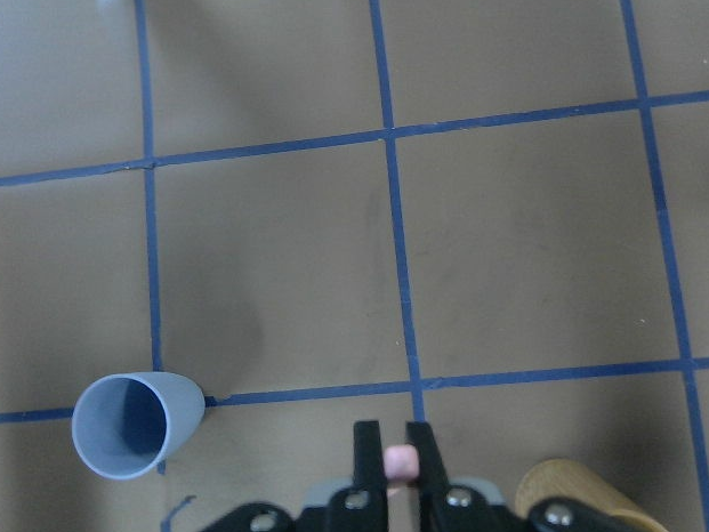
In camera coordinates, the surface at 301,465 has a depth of 490mm.
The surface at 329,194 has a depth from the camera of 512mm.
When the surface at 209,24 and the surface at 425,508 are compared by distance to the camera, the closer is the surface at 425,508.
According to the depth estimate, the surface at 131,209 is 531mm from the camera.
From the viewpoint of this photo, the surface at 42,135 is 550mm away.
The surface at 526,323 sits 482mm from the camera.
